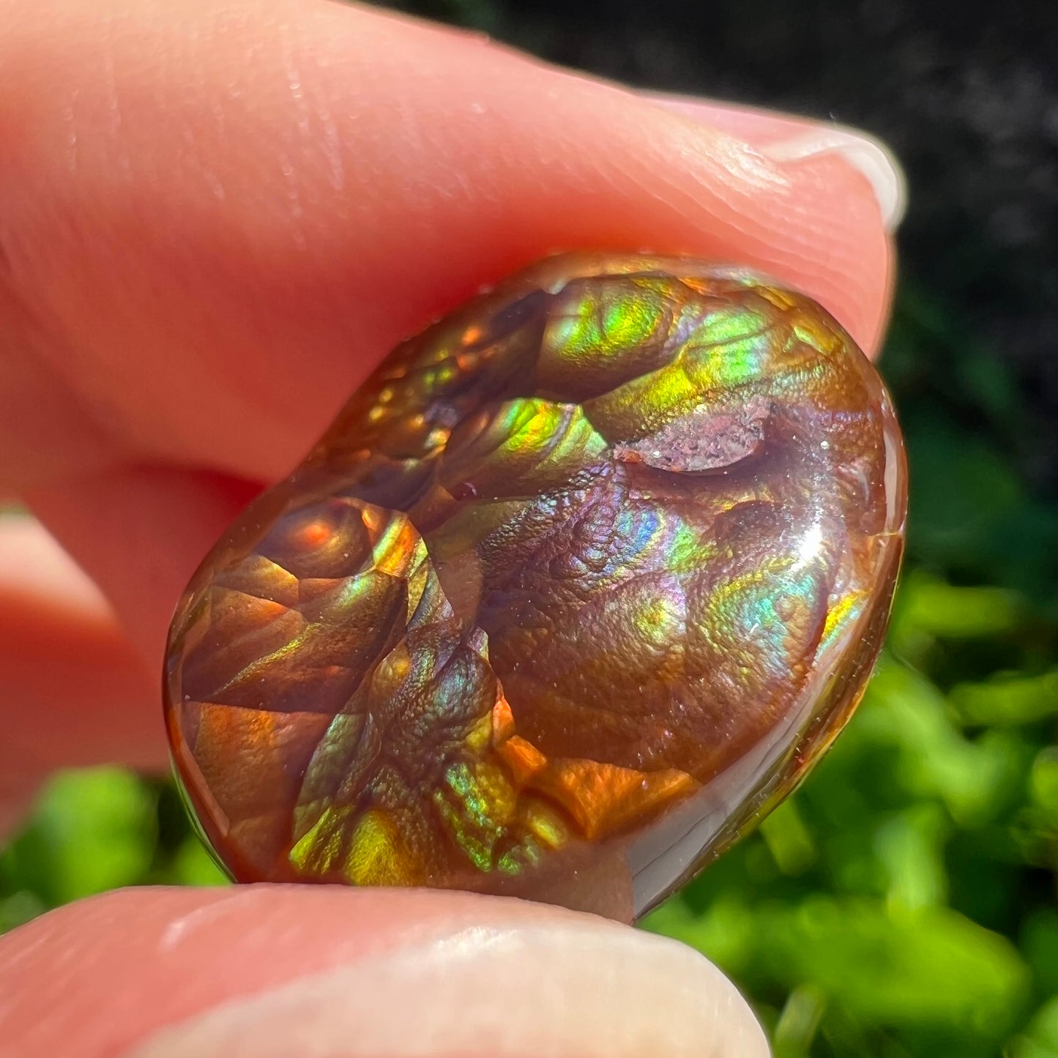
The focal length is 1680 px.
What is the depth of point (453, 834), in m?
0.048
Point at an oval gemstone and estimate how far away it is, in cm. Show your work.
Position in the image: (547, 592)
Endpoints: (203, 825), (875, 375)
Apparent size = sqrt((875 - 203)^2 + (825 - 375)^2) = 809 px
True size: about 2.4 cm
Depth = focal length * true size / apparent size = 1680 * 2.4 / 809 = 5.0 cm
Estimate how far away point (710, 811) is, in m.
0.048
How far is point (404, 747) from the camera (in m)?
0.048
